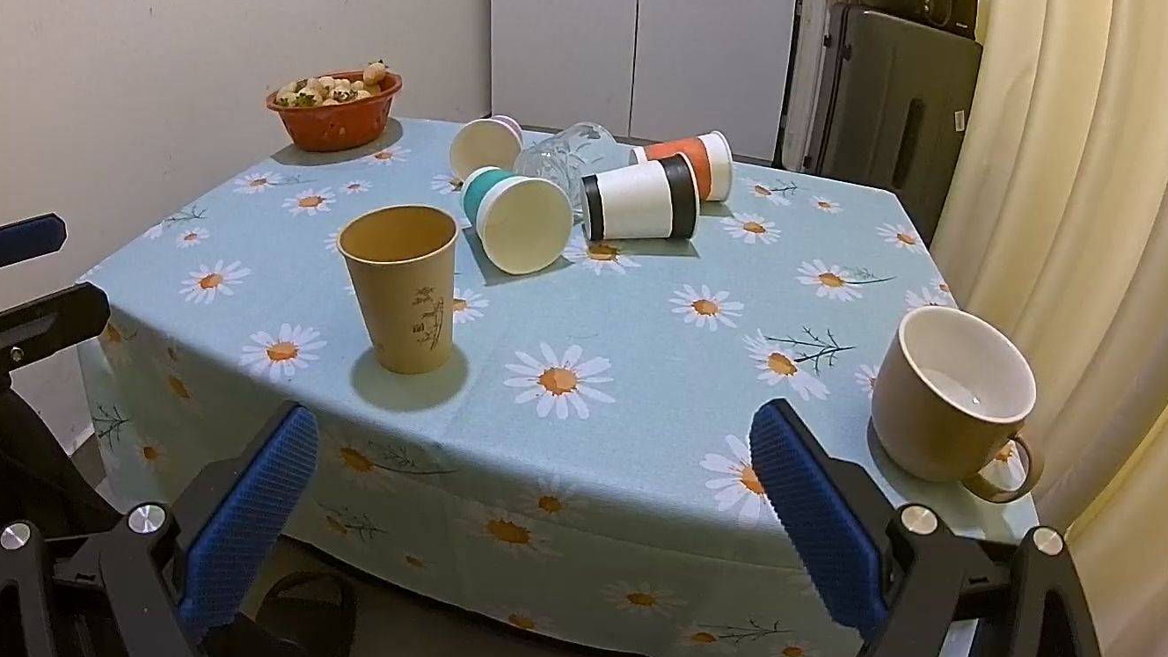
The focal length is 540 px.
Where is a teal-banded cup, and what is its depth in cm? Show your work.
Pixel: (519, 216)
Edges: (501, 269), (524, 176)
Apparent size = √((524 - 501)² + (269 - 176)²) = 96 px
Physical size ≈ 7.2 cm
Depth = focal length × physical size / apparent size = 540 × 7.2 / 96 = 40.5 cm
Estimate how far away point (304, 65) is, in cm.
101.8
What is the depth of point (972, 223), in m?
0.93
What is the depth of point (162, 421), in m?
0.41
